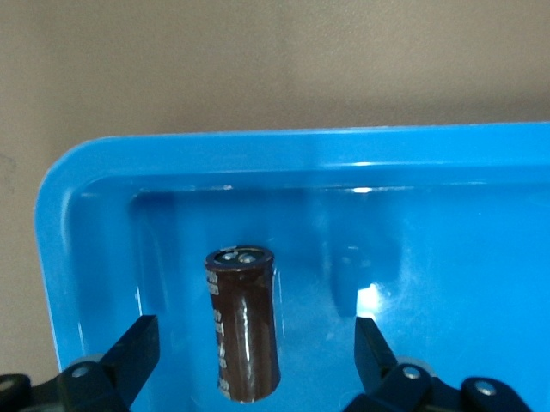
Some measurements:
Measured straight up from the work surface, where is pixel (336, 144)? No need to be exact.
32 millimetres
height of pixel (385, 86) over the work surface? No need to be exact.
0 millimetres
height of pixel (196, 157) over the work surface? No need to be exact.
32 millimetres
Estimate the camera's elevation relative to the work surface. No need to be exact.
152 millimetres
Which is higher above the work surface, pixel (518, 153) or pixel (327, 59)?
Pixel (518, 153)
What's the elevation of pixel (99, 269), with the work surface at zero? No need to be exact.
20 millimetres
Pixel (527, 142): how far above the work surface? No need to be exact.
32 millimetres
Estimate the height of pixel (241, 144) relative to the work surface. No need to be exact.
32 millimetres
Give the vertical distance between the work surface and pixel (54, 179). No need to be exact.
32 millimetres
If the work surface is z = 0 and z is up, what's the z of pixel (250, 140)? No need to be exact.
32 millimetres
